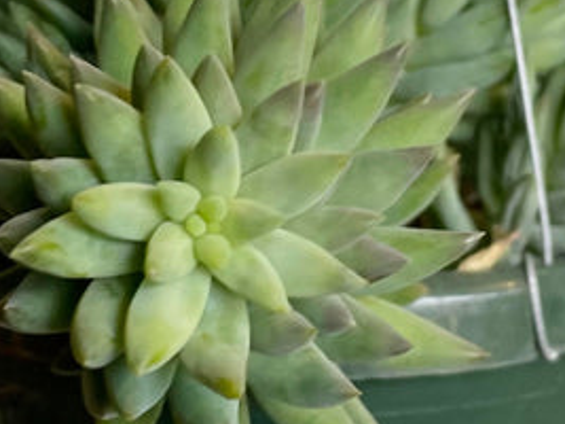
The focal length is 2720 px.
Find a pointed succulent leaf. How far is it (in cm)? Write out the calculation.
Pixel: (417, 338)
Edge pixels: (339, 338), (483, 359)
Size in pixels = √((483 - 339)² + (359 - 338)²) = 146 px
True size ≈ 3.2 cm
Depth = focal length × true size / size in pixels = 2720 × 3.2 / 146 = 59.6 cm
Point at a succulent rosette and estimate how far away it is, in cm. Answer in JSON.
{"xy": [221, 217], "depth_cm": 56.0}
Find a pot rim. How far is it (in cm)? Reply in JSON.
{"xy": [451, 297], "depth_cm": 61.1}
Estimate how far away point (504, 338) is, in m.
0.617
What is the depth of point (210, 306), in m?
0.558
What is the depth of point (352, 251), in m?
0.565
